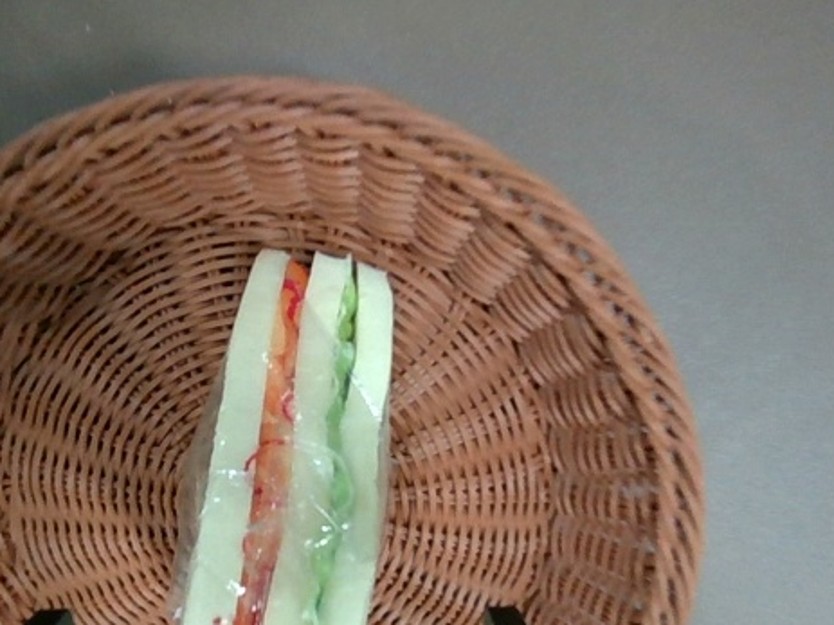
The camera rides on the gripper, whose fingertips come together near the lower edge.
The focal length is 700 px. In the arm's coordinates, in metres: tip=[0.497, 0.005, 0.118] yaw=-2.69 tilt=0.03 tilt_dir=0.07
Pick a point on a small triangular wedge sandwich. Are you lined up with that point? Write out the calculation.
Small triangular wedge sandwich: pixel (283, 514)
Where the gripper would land: (327, 568)
Gap right in the picture ≈ -0.012 m
Gap up in the picture ≈ 0.015 m
Picture right, in the arm's axes = (cos(yaw), sin(yaw)) = (cos(-2.69), sin(-2.69)) = (-0.900, -0.436)
Picture up, in the arm's axes = (-sin(yaw), cos(yaw)) = (0.436, -0.900)
Move = gap right × picture right + gap up × picture up = -0.012 × (-0.900, -0.436) + 0.015 × (0.436, -0.900) = (0.017, -0.008) m
Target = tip + move = (0.497, 0.005) + (0.017, -0.008) = (0.514, -0.003) m
Distance to move = √(0.017² + (-0.008)²) = 0.019 m
Lined up (within 0.02 m)? 0.019 < 0.02, so yes
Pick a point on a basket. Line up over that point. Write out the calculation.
Basket: pixel (544, 407)
Where the gripper would land: (327, 568)
Gap right in the picture ≈ 0.076 m
Gap up in the picture ≈ 0.031 m
Picture right, in the arm's axes = (cos(yaw), sin(yaw)) = (cos(-2.69), sin(-2.69)) = (-0.900, -0.436)
Picture up, in the arm's axes = (-sin(yaw), cos(yaw)) = (0.436, -0.900)
Move = gap right × picture right + gap up × picture up = 0.076 × (-0.900, -0.436) + 0.031 × (0.436, -0.900) = (-0.055, -0.061) m
Target = tip + move = (0.497, 0.005) + (-0.055, -0.061) = (0.442, -0.056) m
Distance to move = √((-0.055)² + (-0.061)²) = 0.082 m
Lined up to begin with (within 0.02 m)? 0.082 ≥ 0.02, so no
